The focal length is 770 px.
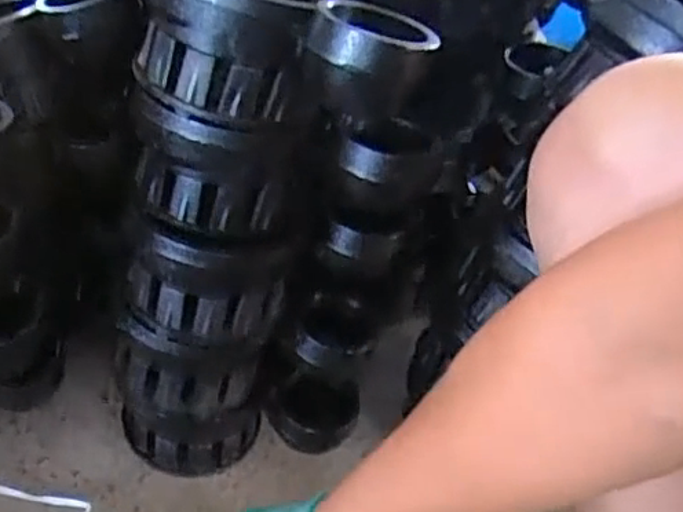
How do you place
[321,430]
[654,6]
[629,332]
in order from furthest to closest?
[321,430]
[654,6]
[629,332]

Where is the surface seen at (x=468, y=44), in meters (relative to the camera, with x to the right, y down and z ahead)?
(0.110, -0.187, 0.702)

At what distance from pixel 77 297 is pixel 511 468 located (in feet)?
1.697

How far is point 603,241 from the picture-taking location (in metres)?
0.354

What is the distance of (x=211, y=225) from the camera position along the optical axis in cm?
56.0

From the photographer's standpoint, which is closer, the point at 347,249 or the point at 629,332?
the point at 629,332

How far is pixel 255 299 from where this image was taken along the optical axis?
1.962 feet

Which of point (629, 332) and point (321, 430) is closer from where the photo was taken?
point (629, 332)

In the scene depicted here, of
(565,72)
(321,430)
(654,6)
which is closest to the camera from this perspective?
(654,6)

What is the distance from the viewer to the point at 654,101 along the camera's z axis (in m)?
0.419

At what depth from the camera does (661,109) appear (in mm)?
416

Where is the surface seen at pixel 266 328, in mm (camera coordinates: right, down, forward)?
(-61, 58, 619)

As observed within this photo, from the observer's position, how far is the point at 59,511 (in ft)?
2.174

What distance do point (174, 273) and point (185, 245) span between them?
1.05 inches

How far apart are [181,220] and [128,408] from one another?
0.764 feet

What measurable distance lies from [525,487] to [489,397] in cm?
4.9

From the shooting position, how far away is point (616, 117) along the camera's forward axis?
42.1 centimetres

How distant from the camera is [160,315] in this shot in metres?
0.595

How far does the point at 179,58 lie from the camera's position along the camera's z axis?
1.648 feet

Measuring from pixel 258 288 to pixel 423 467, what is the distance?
0.218m

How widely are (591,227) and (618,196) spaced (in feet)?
0.067

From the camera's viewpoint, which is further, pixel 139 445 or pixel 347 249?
pixel 139 445

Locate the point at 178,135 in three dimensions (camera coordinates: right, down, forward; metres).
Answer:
(-0.111, -0.082, 0.517)
